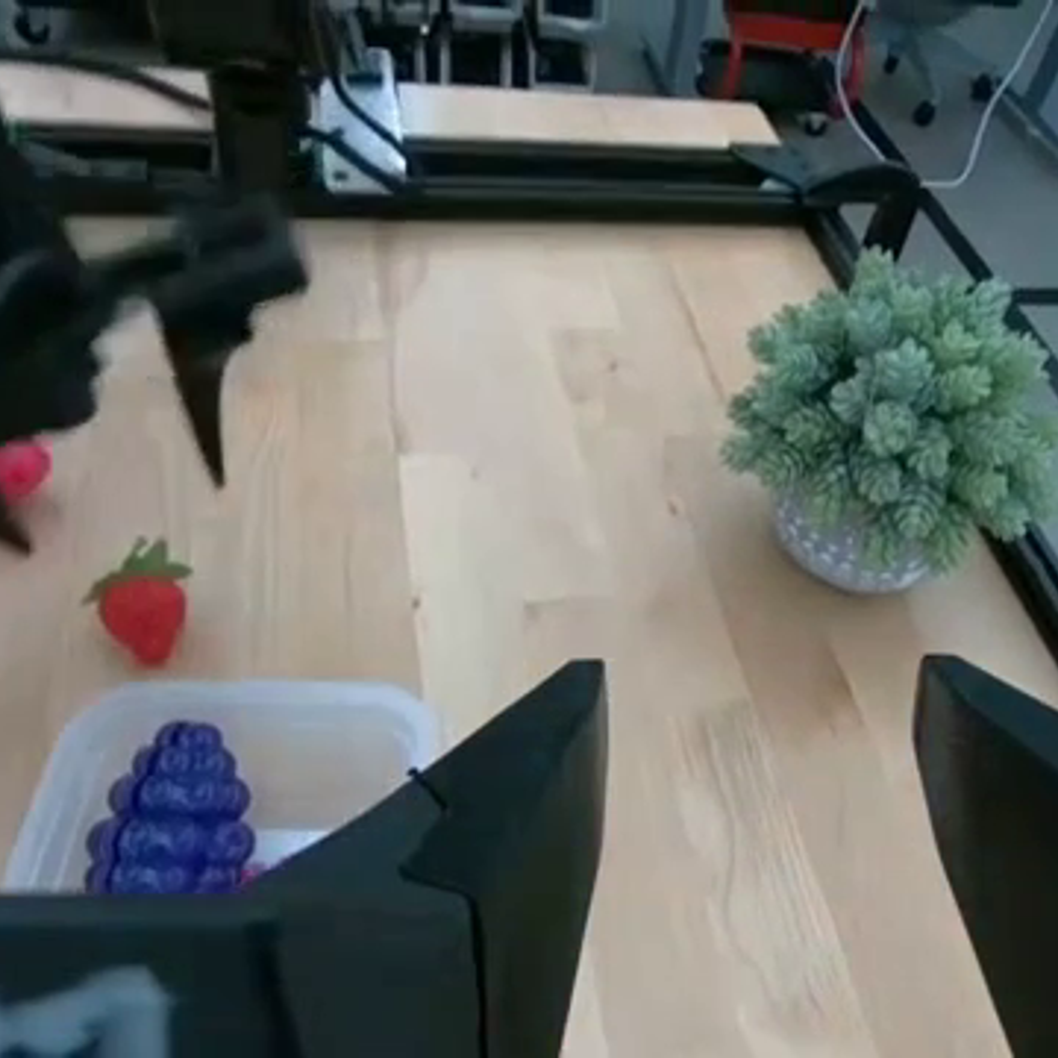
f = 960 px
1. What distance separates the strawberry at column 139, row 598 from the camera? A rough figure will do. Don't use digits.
thirty-seven centimetres
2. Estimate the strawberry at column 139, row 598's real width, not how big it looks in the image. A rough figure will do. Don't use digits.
four centimetres
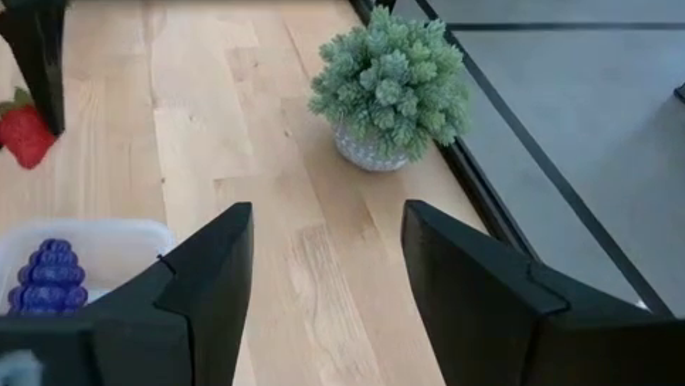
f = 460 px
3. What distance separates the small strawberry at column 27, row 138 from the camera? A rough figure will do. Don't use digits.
twenty-five centimetres
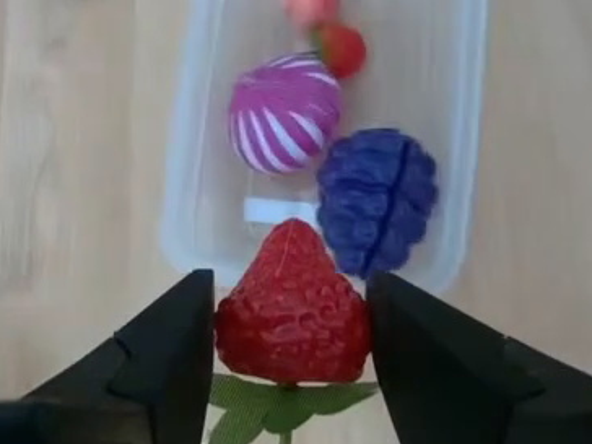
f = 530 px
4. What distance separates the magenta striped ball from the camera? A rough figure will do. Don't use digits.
twenty-two centimetres
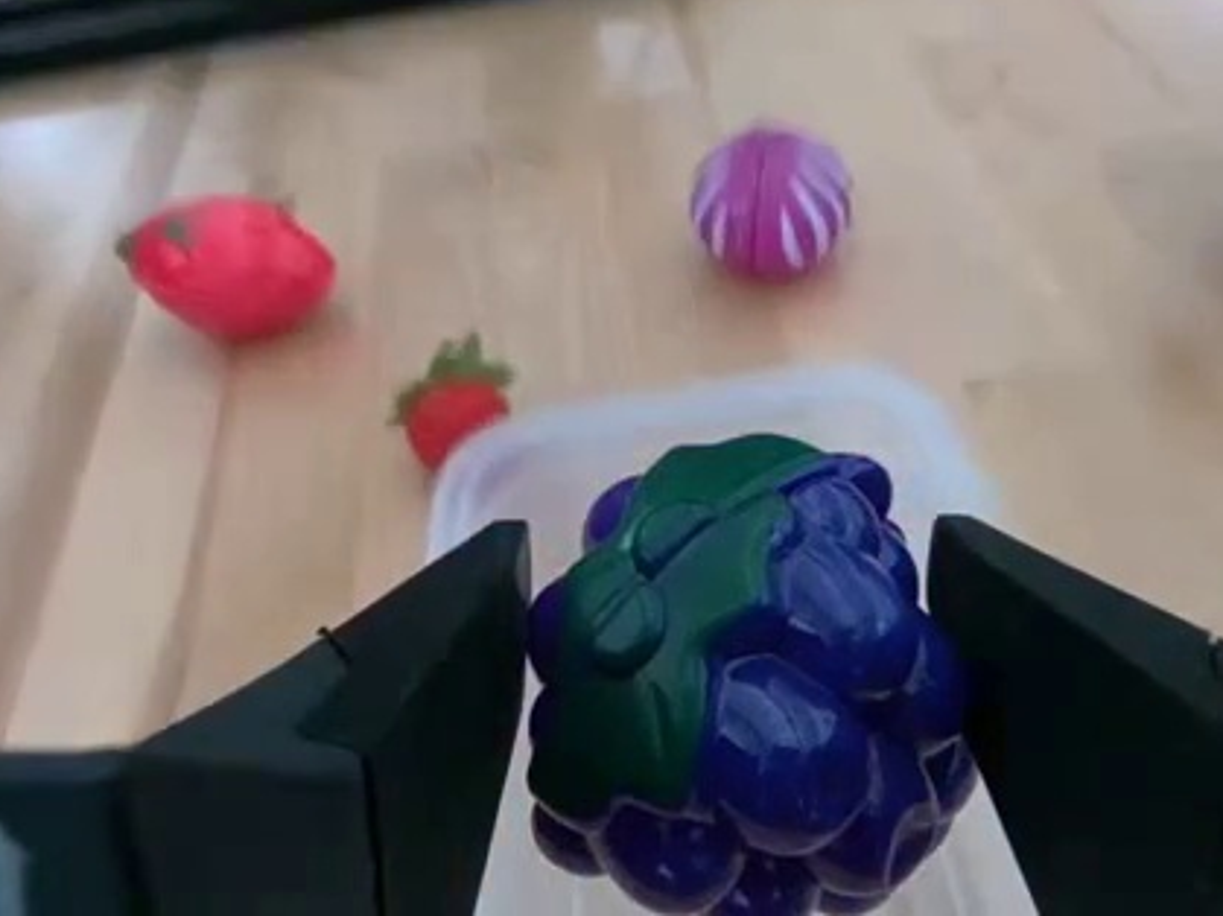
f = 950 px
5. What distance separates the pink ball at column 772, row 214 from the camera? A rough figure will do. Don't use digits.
thirty-one centimetres
